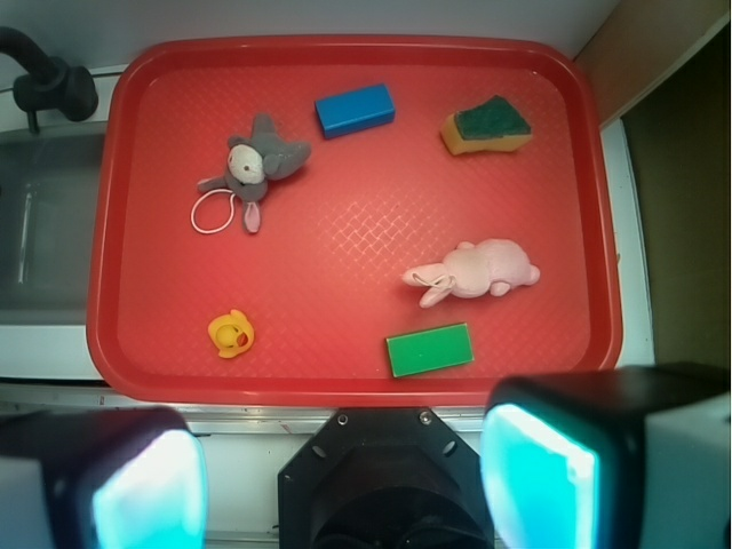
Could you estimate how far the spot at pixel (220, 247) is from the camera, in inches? 11.8
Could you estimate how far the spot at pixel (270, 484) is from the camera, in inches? 11.0
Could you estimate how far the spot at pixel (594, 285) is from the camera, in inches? 11.7
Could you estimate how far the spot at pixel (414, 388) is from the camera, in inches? 10.9
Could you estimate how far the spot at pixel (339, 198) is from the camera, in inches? 12.1
